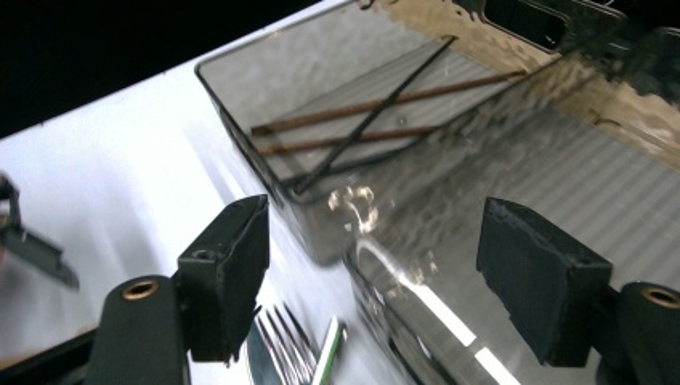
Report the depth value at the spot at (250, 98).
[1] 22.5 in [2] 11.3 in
[2]
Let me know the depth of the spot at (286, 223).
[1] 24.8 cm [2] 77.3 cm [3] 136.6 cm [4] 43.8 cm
[1]
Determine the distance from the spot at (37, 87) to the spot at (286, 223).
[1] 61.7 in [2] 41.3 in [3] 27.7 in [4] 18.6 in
[4]
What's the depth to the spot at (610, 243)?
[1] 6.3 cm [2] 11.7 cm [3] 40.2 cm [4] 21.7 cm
[4]
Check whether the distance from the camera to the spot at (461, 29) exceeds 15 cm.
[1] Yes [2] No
[1]
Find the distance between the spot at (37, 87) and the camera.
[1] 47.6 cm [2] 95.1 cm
[1]
